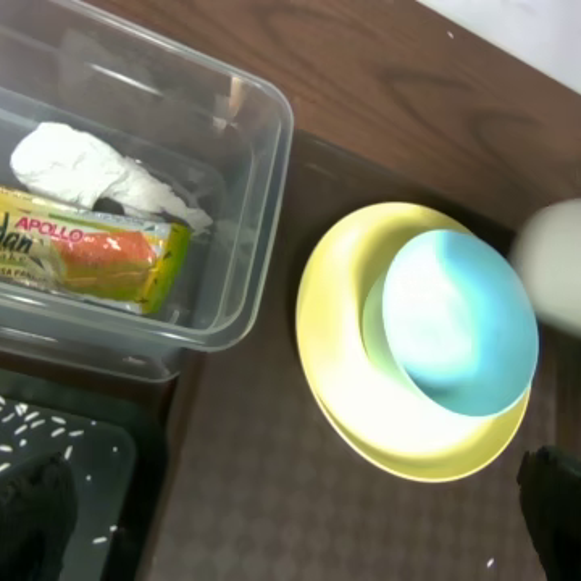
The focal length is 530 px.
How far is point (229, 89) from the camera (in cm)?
25.4
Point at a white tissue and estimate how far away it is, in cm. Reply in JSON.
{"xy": [97, 170], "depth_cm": 27.5}
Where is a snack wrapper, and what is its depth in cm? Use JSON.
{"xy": [39, 238], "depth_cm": 26.8}
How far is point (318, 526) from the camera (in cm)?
30.3
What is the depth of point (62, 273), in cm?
27.2
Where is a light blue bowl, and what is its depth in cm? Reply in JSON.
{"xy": [452, 323], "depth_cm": 37.3}
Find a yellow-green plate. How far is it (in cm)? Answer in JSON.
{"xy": [422, 449], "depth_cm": 34.4}
